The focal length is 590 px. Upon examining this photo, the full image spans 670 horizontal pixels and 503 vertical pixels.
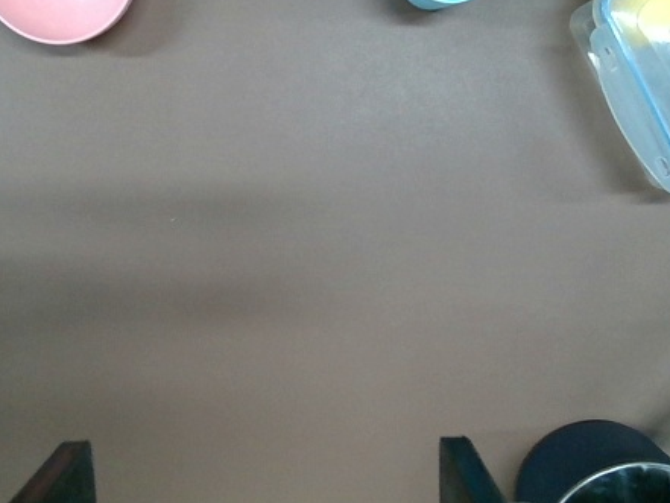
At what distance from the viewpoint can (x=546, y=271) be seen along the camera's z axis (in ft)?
1.886

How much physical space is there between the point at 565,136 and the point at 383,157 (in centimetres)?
16.9

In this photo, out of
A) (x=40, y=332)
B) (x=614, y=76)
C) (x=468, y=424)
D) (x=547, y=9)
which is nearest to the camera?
(x=614, y=76)

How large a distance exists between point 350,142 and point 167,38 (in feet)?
0.619

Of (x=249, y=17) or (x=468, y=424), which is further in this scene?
(x=468, y=424)

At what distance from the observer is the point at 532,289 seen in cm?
57.8

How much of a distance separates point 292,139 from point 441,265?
185 mm

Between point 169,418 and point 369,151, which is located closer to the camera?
point 369,151

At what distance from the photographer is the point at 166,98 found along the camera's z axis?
524mm

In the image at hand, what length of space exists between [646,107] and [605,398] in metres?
0.297

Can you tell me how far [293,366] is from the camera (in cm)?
58.5

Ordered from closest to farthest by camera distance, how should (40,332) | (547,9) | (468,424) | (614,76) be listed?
(614,76)
(547,9)
(40,332)
(468,424)

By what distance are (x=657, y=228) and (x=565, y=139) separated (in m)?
0.126

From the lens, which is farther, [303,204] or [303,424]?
[303,424]

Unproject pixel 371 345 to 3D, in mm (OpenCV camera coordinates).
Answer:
(35, 92, 583)

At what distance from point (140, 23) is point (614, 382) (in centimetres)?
57.1

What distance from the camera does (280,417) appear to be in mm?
596

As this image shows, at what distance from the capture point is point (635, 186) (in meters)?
0.561

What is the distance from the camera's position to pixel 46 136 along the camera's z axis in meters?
0.527

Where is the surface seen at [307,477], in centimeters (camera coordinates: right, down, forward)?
(-2.9, 23.3, 61.2)

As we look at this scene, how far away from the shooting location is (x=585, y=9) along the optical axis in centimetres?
50.7

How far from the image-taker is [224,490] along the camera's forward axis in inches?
24.06

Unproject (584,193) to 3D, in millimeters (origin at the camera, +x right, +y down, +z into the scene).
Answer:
(234, -55, 560)
